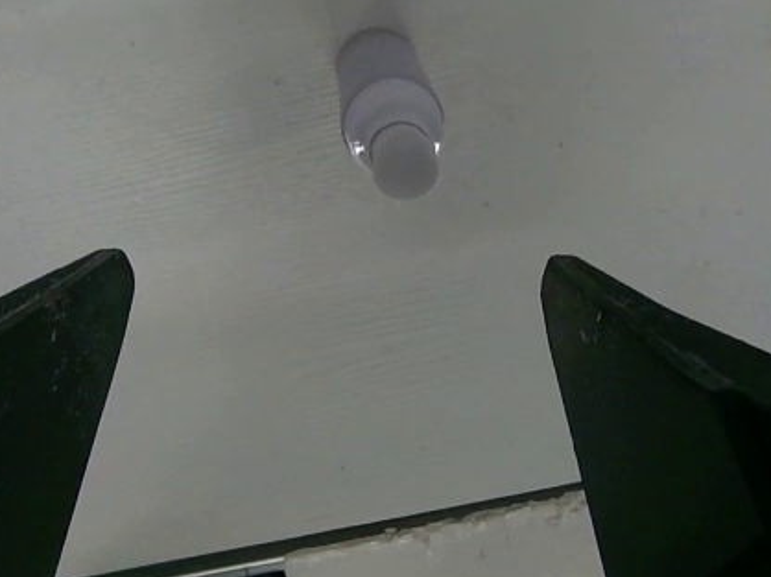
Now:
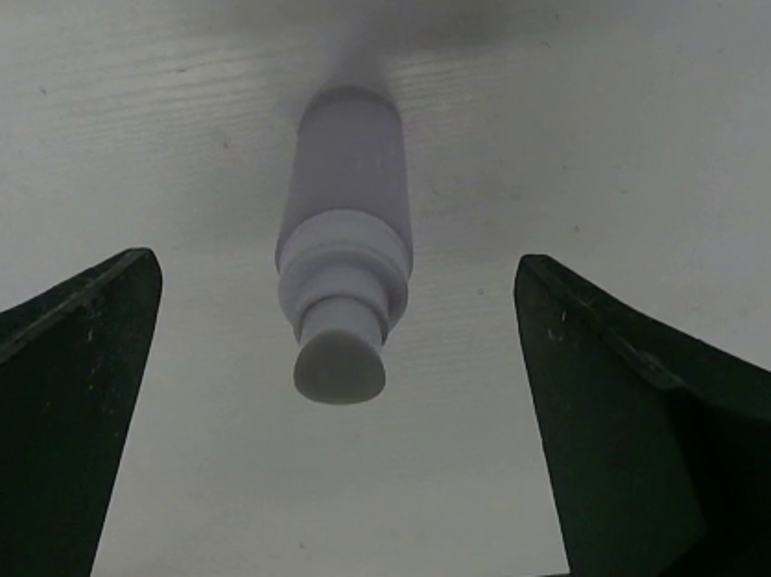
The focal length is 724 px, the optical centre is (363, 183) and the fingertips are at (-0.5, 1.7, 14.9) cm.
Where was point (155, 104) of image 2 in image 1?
[220, 50]
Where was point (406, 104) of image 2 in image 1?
[420, 42]
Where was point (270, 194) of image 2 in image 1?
[312, 125]
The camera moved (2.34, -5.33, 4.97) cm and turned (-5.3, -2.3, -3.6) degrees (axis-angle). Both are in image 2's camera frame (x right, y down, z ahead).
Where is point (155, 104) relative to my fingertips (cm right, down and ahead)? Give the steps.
Match in image 1: (220, 50)
Lens distortion: small
Corrected for the turn = (220, 50) rotated by (5.3, 2.3, 3.6) degrees = (258, -27)
Shift in y = -27 - 104 = -131 px
Pixels from centre = -27 - 183 = -210 px
Depth = (focal length · move down - pixels from centre · move ahead) / shift = (724 · (-5.33) - (-210) · 4.97) / (-131) = (-3858.92 - (-1043.7)) / (-131) = -2815.22 / (-131) = 21.5 cm
Right of the camera = (x - centre x) · depth / focal length = (155 - 363) · 21.5 / 724 = -6.2 cm
Down from the camera = (y - centre y) · depth / focal length = (104 - 183) · 21.5 / 724 = -2.3 cm
From the fingertips = (right, down, depth) - fingertips = (-6.2, -2.3, 21.5) - (-0.5, 1.7, 14.9) = (-5.7, -4.0, 6.6) cm
Between the fingers? no
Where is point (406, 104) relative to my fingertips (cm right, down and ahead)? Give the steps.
Match in image 1: (420, 42)
Lens distortion: small
Corrected for the turn = (420, 42) rotated by (5.3, 2.3, 3.6) degrees = (462, -25)
Shift in y = -25 - 104 = -129 px
Pixels from centre = -25 - 183 = -208 px
Depth = (focal length · move down - pixels from centre · move ahead) / shift = (724 · (-5.33) - (-208) · 4.97) / (-129) = (-3858.92 - (-1033.76)) / (-129) = -2825.16 / (-129) = 21.9 cm
Right of the camera = (x - centre x) · depth / focal length = (406 - 363) · 21.9 / 724 = 1.3 cm
Down from the camera = (y - centre y) · depth / focal length = (104 - 183) · 21.9 / 724 = -2.4 cm
From the fingertips = (right, down, depth) - fingertips = (1.3, -2.4, 21.9) - (-0.5, 1.7, 14.9) = (1.8, -4.1, 7.0) cm
Between the fingers? no
